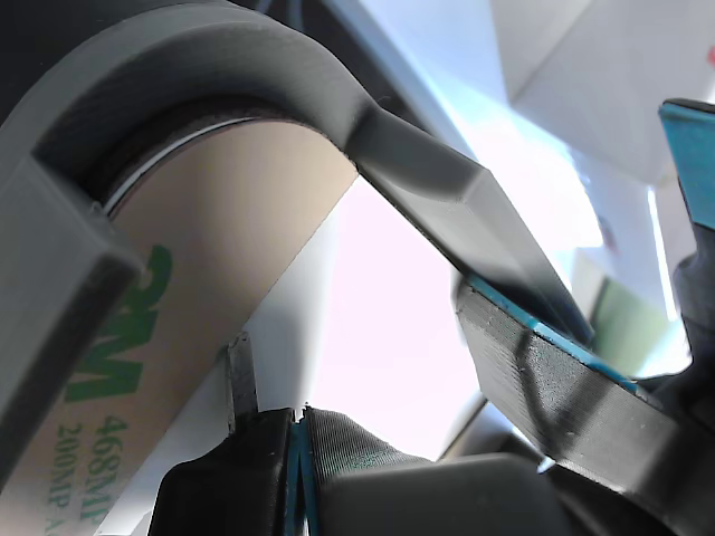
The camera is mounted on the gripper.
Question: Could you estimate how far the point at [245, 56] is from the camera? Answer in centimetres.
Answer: 9.0cm

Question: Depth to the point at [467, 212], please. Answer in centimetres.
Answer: 10.6cm

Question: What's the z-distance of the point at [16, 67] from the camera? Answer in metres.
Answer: 0.087m

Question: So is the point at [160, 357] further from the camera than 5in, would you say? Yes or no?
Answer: no

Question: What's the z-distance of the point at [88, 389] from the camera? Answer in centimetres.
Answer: 9.1cm

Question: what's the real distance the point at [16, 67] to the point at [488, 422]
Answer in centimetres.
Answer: 15.2cm

